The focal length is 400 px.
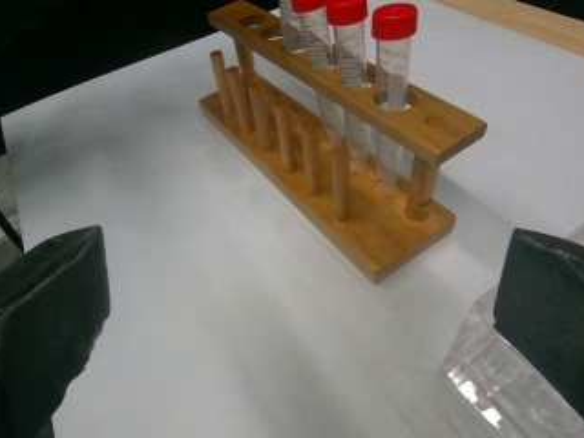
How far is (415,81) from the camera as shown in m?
0.38

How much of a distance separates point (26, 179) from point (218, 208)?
193mm

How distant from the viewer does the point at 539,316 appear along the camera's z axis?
8.0 cm

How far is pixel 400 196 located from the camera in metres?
0.27

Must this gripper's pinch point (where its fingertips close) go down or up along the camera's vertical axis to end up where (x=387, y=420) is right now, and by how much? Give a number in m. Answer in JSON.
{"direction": "down", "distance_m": 0.093}

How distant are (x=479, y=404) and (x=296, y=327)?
0.10 meters

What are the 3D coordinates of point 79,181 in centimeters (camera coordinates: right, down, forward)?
(-18.7, -3.3, 33.4)

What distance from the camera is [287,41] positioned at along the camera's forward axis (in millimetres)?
267

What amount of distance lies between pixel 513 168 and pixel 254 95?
7.65 inches

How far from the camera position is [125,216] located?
0.991 ft

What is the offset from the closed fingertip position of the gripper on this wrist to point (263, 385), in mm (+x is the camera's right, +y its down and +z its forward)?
(-15, 83, 100)

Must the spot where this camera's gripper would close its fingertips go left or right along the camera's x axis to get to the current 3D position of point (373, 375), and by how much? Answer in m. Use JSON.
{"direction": "right", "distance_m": 0.043}

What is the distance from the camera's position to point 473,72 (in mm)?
382

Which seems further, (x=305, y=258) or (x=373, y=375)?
(x=305, y=258)

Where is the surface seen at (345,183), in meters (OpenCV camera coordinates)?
(0.031, -0.021, 0.236)

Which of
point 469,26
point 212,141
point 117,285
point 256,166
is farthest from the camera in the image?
point 469,26

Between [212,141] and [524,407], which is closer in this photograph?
[524,407]

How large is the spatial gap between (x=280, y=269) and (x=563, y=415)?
15.8 cm

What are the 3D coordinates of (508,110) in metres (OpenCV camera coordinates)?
(0.178, -0.090, 0.342)

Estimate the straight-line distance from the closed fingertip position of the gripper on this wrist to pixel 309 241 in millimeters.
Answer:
161

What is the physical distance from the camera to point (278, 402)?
0.21 metres

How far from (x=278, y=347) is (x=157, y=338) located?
0.241 ft

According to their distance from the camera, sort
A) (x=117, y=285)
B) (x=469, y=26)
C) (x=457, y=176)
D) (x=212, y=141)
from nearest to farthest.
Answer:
1. (x=117, y=285)
2. (x=457, y=176)
3. (x=212, y=141)
4. (x=469, y=26)

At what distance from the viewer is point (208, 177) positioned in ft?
1.06

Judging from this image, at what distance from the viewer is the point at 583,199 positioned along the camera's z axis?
27.6cm

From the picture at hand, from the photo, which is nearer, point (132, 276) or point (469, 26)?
point (132, 276)
